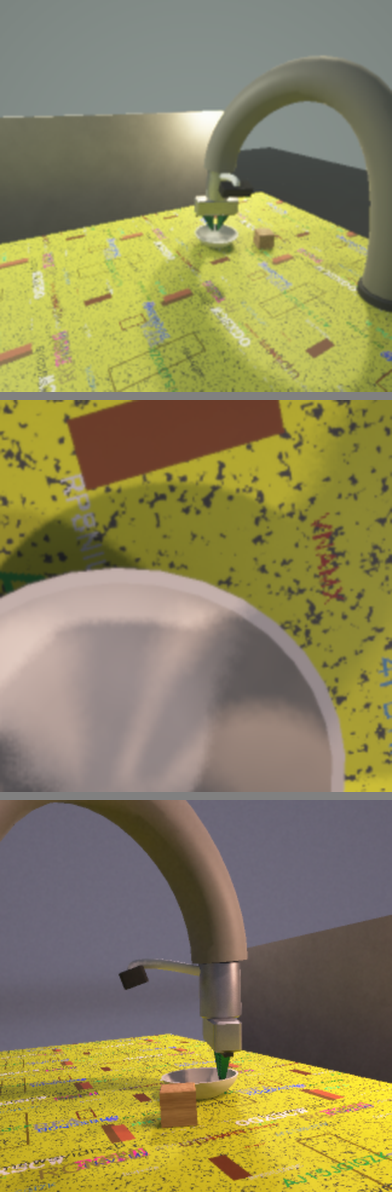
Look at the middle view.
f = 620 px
Estimate the distance between the camera and the bowl near (113, 756). I need it in inches. Reply in plain English.
=> Along the camera's viewing axis, the bowl near (113, 756) is 6.4 inches out.
What distance separates the spot at (21, 700) from the camera, in inches? Reply in plain English.
=> Looking through the camera, the spot at (21, 700) is about 6.1 inches away.
Determine whether the spot at (377, 595) is positioned at a distance of less than 9 inches from the camera.
=> yes
How far does the bowl near (113, 756) sit from the spot at (241, 657), in inches? Reply in plain English.
=> Taking depth into account, the spot at (241, 657) and the bowl near (113, 756) are 1.7 inches apart.
From this vantage point, how far off is the spot at (226, 534), in inches? Reply in plain English.
=> The z-distance from the camera to the spot at (226, 534) is 6.3 inches.
Measure the spot at (127, 461) to the spot at (7, 574), straight line. I need it in inches. Reply in plain English.
=> The segment joining the spot at (127, 461) and the spot at (7, 574) has a length of 1.6 inches.
